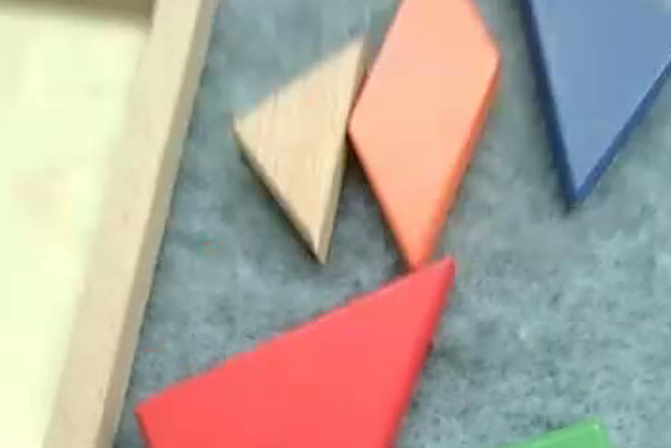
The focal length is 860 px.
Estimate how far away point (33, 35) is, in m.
0.187
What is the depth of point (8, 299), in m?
0.173
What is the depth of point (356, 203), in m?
0.182
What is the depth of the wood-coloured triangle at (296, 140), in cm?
17.8
